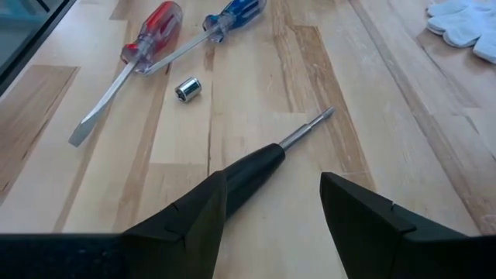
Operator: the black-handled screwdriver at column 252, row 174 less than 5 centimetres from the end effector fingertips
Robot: No.
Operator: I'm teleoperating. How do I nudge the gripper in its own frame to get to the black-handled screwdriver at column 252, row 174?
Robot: 1.0 centimetres to the left, 2.7 centimetres down, 5.7 centimetres forward.
